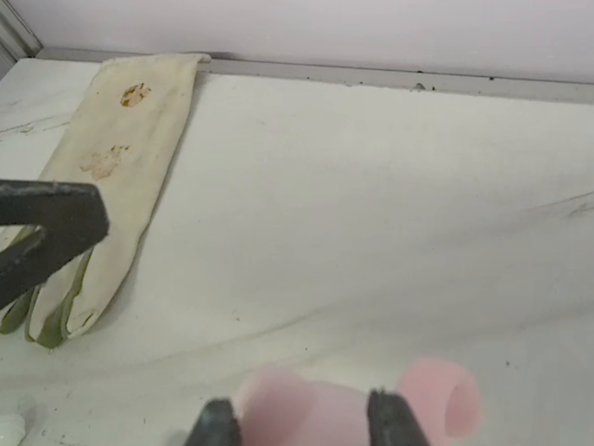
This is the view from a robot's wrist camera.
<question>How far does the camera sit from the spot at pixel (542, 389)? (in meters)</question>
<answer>It's about 0.276m away.</answer>
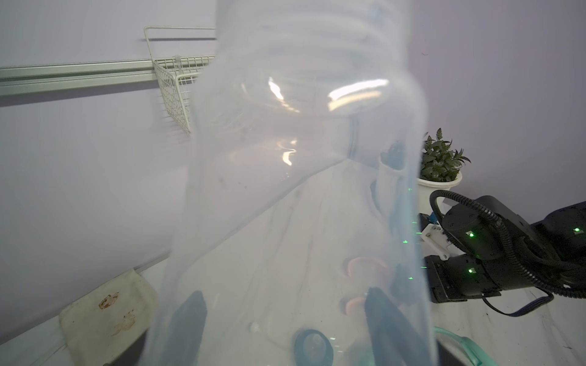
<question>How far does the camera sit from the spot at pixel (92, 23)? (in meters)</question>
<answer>It's about 0.303m away.</answer>
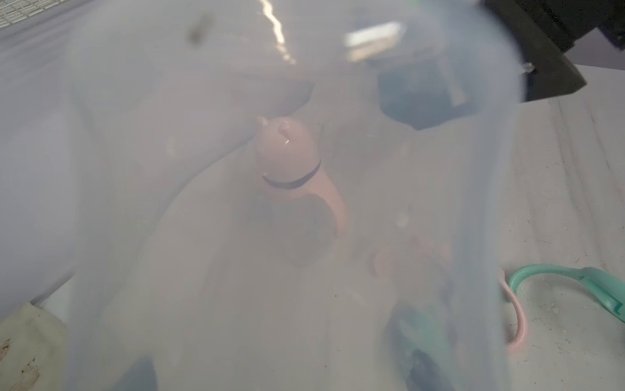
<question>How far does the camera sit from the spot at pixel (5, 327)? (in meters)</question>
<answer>It's about 0.415m away.</answer>
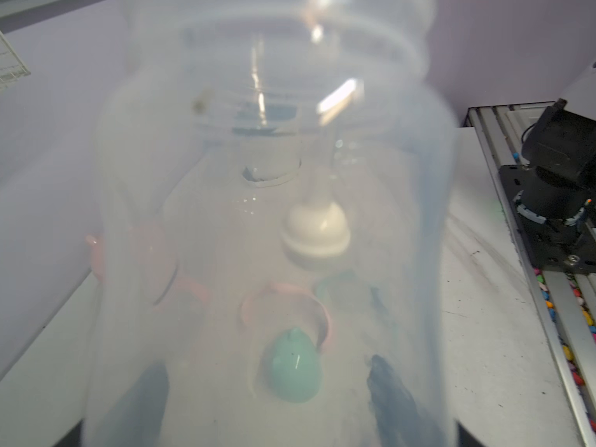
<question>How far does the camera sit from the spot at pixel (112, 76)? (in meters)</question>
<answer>It's about 0.531m away.</answer>
